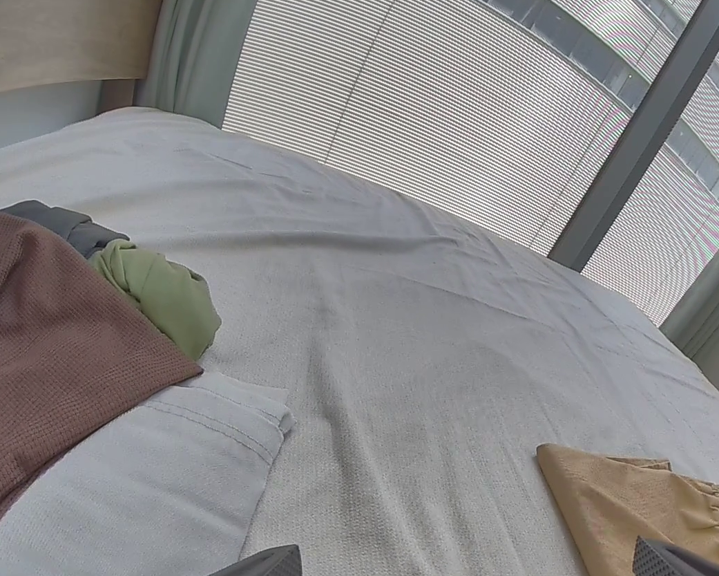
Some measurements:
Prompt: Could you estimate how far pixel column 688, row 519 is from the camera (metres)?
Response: 0.200 metres.

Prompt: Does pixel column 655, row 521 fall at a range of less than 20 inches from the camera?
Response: Yes.

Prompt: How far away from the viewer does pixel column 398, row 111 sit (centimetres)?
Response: 111.6 centimetres.

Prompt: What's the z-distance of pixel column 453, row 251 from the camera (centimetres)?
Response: 73.5 centimetres.

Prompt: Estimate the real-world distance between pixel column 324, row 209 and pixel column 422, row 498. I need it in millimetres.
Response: 550 millimetres.

